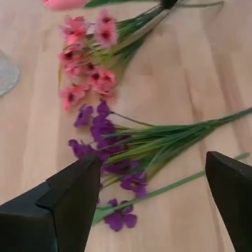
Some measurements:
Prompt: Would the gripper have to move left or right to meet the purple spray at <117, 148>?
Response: Left

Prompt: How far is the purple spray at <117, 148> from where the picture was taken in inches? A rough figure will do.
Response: 11 inches

